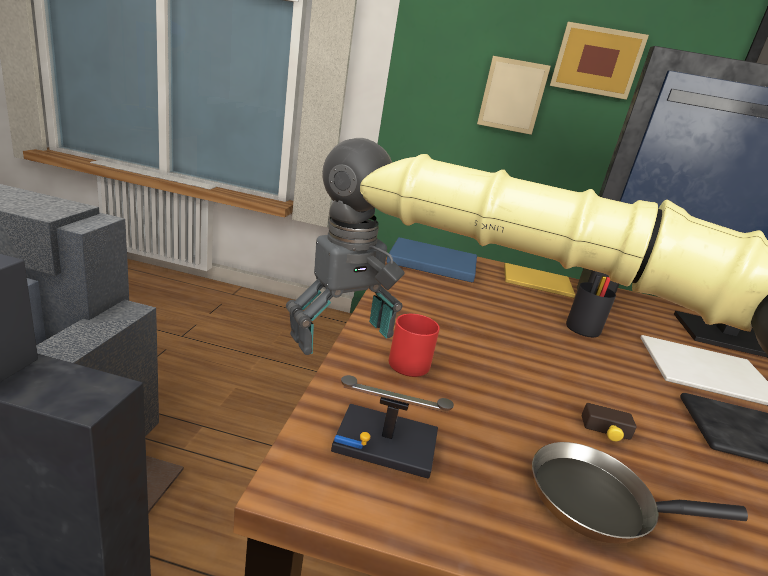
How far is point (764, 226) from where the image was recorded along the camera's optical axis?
134.8 centimetres

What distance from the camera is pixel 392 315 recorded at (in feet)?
2.293

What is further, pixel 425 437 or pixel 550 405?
pixel 550 405

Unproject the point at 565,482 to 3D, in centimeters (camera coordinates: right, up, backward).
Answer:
(29.4, -31.5, -80.3)

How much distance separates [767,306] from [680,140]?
107.3 centimetres

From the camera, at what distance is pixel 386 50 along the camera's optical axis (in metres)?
2.359

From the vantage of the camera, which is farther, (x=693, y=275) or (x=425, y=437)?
(x=425, y=437)

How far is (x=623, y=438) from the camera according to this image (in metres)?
0.944

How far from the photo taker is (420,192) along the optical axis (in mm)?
540

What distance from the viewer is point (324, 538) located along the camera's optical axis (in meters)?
0.652

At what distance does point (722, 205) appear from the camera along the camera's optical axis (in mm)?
1349

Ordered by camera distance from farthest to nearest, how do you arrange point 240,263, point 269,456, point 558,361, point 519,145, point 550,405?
point 240,263
point 519,145
point 558,361
point 550,405
point 269,456

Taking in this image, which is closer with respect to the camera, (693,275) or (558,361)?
(693,275)

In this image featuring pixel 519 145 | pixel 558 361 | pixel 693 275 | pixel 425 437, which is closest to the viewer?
pixel 693 275

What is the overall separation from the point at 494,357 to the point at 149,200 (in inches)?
92.89

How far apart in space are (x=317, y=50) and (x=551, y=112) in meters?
1.133

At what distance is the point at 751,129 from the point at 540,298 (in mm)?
682

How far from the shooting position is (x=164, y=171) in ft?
9.036

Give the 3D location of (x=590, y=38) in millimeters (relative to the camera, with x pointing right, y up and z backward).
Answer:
(891, 1077, -2142)

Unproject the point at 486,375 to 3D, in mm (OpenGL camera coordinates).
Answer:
(220, -188, -1067)

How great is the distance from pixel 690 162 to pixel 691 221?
1.053m

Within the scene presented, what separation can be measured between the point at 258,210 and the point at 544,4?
1.650 meters

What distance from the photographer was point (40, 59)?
266.2cm
